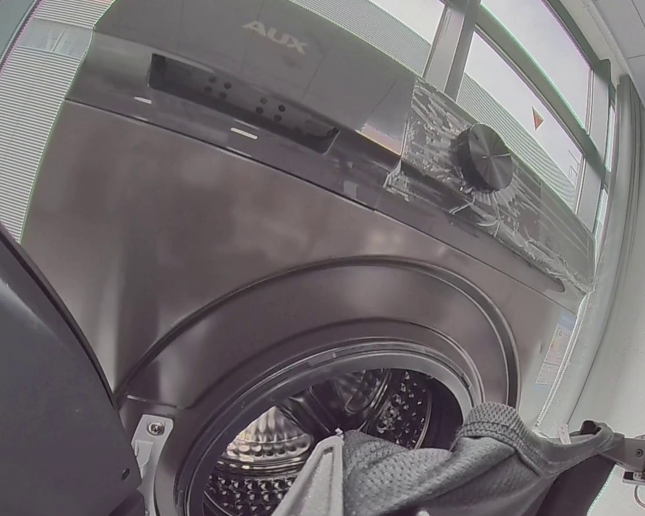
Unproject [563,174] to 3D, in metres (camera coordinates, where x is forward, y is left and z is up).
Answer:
(1.532, -1.503, 0.560)

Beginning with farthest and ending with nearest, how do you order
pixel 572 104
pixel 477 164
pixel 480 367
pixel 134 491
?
pixel 572 104
pixel 480 367
pixel 477 164
pixel 134 491

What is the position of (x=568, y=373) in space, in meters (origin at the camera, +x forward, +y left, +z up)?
(1.524, -1.621, -0.742)

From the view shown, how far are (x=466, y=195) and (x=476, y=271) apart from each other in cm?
7.1

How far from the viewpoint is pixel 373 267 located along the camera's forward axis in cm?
21.9

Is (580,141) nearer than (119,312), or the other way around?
(119,312)

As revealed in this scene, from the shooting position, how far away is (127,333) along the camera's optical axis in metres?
0.166

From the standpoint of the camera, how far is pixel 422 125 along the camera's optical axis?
0.210m

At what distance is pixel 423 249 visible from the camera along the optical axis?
0.227 m

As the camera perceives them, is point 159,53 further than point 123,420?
No

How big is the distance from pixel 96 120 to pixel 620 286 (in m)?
2.588

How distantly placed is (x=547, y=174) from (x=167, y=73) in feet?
6.404

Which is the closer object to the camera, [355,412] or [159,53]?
[159,53]

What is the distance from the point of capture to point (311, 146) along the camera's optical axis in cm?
18.7

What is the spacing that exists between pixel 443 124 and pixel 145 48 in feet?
0.697

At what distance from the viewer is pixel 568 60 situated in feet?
4.744

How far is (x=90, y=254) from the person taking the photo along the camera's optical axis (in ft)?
0.504

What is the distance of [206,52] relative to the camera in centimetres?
15.1

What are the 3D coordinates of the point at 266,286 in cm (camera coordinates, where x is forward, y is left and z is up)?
(19.4, 3.6, -1.8)

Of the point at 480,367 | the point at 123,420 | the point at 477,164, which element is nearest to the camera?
the point at 123,420

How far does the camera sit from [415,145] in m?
0.206

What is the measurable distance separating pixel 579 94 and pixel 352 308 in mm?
2517

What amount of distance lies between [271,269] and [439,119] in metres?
0.173
